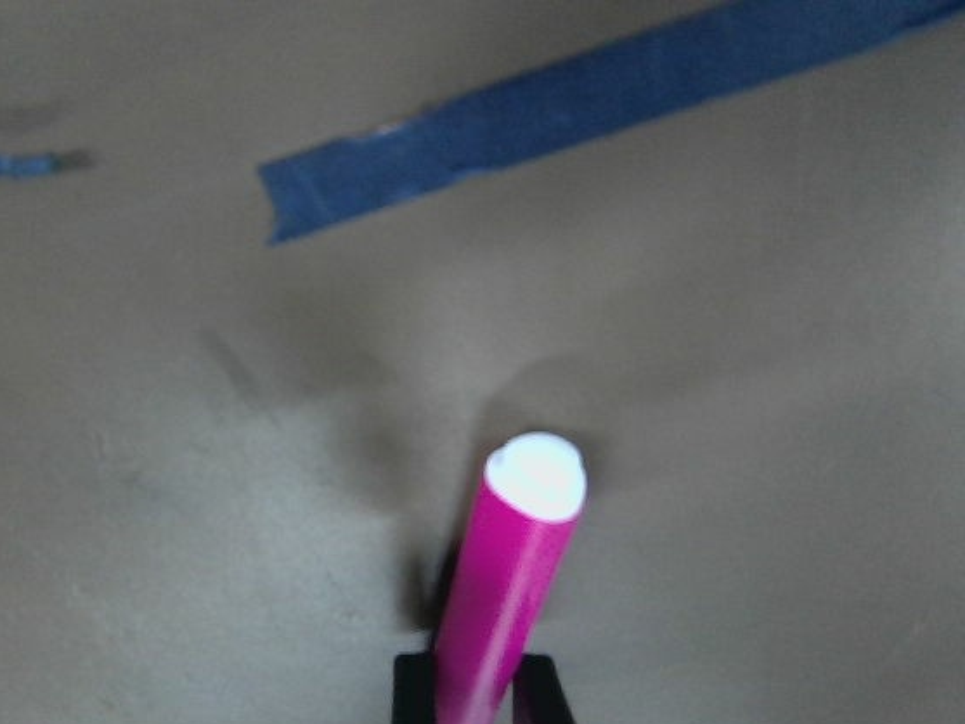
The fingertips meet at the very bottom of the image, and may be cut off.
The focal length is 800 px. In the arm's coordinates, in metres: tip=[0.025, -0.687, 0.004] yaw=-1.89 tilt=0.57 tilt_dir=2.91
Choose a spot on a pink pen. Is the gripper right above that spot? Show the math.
Pink pen: pixel (527, 503)
Spot straight below the gripper: (474, 711)
Offset right in the picture ≈ 0.005 m
Offset up in the picture ≈ 0.061 m
Picture right, in the arm's axes = (cos(yaw), sin(yaw)) = (cos(-1.89), sin(-1.89)) = (-0.314, -0.949)
Picture up, in the arm's axes = (-sin(yaw), cos(yaw)) = (0.949, -0.314)
Move = offset right * picture right + offset up * picture up = 0.005 * (-0.314, -0.949) + 0.061 * (0.949, -0.314) = (0.056, -0.024) m
Goal = tip + move = (0.025, -0.687) + (0.056, -0.024) = (0.081, -0.711) m
Length of the move = sqrt(0.056^2 + (-0.024)^2) = 0.061 m
Lined up (within 0.02 m)? 0.061 >= 0.02, so no
